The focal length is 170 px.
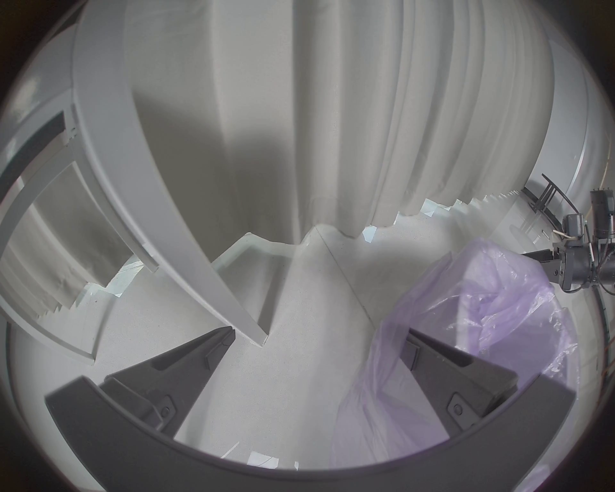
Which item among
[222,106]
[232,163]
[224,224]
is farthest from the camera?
[224,224]

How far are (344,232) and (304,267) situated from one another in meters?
0.141

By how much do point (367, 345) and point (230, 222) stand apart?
15.36 inches

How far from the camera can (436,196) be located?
53.1 centimetres

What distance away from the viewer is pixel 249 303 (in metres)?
0.332

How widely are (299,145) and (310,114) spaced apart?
6.0 cm

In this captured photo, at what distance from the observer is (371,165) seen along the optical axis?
291 mm

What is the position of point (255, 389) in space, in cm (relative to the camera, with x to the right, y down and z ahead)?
(-8.8, 24.2, 22.3)

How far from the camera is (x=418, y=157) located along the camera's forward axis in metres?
0.367

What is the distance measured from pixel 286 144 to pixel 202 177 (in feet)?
0.526

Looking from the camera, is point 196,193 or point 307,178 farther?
point 307,178

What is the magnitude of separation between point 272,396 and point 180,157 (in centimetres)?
41.6

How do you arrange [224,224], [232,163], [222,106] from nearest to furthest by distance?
[222,106] < [232,163] < [224,224]

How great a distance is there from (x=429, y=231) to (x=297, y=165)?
0.505 meters

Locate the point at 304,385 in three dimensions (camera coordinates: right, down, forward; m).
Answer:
(-0.004, 0.234, 0.232)

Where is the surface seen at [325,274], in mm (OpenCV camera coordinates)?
(43, 65, 385)

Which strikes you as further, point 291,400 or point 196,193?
point 196,193

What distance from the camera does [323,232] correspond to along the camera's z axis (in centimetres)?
47.9

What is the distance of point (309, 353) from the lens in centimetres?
27.0

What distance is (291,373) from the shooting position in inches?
9.68

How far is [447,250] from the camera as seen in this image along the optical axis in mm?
436

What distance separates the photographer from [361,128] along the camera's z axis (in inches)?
9.76

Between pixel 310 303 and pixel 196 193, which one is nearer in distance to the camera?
pixel 196 193
